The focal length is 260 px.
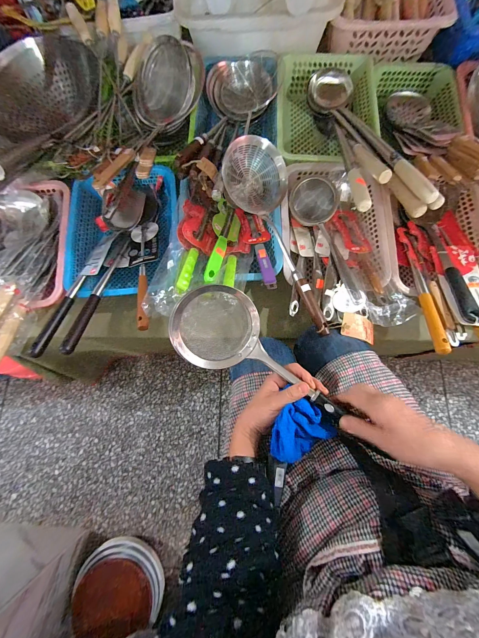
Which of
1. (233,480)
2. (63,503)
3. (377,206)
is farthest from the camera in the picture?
(63,503)

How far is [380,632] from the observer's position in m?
0.198

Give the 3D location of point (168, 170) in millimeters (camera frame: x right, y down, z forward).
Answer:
(-166, -350, 598)

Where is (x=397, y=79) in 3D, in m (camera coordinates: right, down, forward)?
(0.409, -0.621, 0.657)

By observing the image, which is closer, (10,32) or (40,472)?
(10,32)

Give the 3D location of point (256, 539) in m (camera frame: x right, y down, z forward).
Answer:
(0.020, 0.264, 0.309)

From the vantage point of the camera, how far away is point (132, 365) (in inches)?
38.84

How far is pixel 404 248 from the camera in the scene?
56.3 cm

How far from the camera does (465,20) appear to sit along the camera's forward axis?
0.606 m

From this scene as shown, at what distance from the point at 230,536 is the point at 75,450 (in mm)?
875

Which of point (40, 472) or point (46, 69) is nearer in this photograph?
point (46, 69)

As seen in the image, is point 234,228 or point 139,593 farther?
point 139,593

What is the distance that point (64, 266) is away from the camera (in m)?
0.536

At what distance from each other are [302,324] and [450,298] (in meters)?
0.277

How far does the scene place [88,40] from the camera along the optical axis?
60.1 centimetres

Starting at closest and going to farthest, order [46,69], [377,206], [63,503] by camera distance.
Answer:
[377,206] → [46,69] → [63,503]

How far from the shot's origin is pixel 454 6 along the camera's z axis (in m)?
0.616

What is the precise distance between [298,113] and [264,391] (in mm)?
768

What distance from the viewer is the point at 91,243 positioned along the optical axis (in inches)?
24.17

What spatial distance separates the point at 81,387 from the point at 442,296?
1.141 meters

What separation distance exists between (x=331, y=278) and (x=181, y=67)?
0.610m

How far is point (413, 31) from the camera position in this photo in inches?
25.11

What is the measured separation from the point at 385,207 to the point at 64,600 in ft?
4.431
